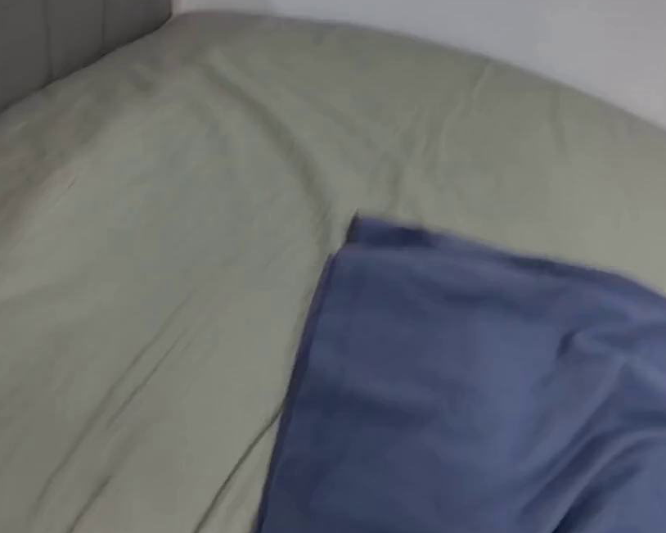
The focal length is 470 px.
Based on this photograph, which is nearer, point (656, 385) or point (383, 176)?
point (656, 385)

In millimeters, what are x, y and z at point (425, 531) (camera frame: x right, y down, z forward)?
(45, 126, 195)

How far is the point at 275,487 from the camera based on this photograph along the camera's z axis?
207 millimetres

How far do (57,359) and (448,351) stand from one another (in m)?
0.243

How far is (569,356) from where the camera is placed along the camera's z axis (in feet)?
0.965

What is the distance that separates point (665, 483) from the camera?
0.227 m

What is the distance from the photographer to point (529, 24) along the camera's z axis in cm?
93.6

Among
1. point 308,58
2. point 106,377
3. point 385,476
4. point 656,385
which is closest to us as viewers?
point 385,476

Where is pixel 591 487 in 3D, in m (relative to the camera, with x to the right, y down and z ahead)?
(0.152, 0.122, 0.221)

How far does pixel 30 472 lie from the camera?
193 millimetres

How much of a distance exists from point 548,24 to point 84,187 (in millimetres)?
1013

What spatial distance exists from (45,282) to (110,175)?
0.472 feet

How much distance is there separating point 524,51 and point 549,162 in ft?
1.891

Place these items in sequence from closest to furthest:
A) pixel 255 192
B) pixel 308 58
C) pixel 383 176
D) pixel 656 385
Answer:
pixel 656 385 < pixel 255 192 < pixel 383 176 < pixel 308 58

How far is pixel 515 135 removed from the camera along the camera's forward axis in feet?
1.992

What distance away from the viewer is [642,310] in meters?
0.340

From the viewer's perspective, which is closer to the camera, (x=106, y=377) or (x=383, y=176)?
(x=106, y=377)

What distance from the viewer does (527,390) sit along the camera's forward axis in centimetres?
27.0

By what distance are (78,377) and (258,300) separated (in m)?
0.123

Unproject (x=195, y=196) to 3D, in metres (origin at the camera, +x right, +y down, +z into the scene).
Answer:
(-0.115, -0.062, 0.385)

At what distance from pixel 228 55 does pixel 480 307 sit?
602mm

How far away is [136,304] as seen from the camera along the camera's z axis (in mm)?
288
